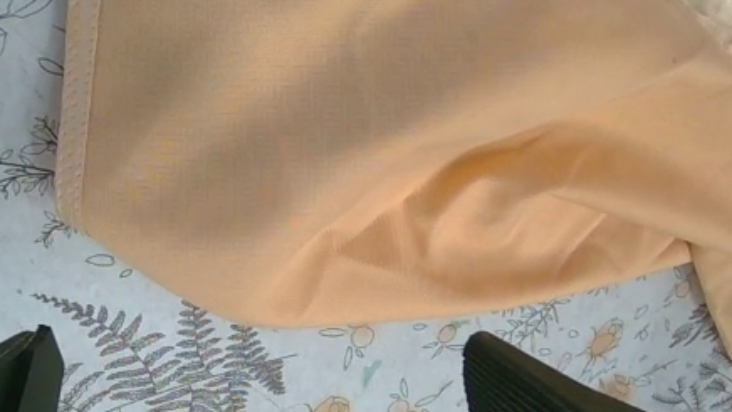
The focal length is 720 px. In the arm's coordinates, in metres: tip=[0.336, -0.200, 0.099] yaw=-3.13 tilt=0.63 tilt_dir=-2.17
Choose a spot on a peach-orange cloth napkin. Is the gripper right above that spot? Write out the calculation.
Peach-orange cloth napkin: pixel (408, 121)
Spot straight below the gripper: (171, 239)
Error right in the picture ≈ 0.067 m
Error up in the picture ≈ 0.030 m
Picture right, in the arm's axes = (cos(yaw), sin(yaw)) = (cos(-3.13), sin(-3.13)) = (-1.000, -0.012)
Picture up, in the arm's axes = (-sin(yaw), cos(yaw)) = (0.012, -1.000)
Move = error right × picture right + error up × picture up = 0.067 × (-1.000, -0.012) + 0.030 × (0.012, -1.000) = (-0.067, -0.031) m
New position = tip + move = (0.336, -0.200) + (-0.067, -0.031) = (0.269, -0.231) m
Length of the move = √((-0.067)² + (-0.031)²) = 0.074 m
Lined up (within 0.02 m)? 0.074 ≥ 0.02, so no
